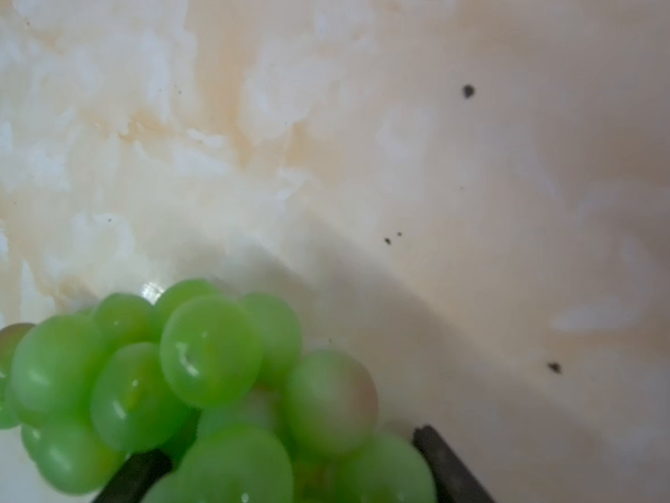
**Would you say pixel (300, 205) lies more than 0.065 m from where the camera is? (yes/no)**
Yes.

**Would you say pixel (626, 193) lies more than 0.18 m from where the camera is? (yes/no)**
No.

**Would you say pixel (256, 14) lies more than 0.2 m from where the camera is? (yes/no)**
No.

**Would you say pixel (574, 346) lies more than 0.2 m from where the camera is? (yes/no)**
No.

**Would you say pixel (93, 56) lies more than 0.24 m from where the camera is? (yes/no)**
No.

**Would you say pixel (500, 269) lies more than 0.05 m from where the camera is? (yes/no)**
Yes.

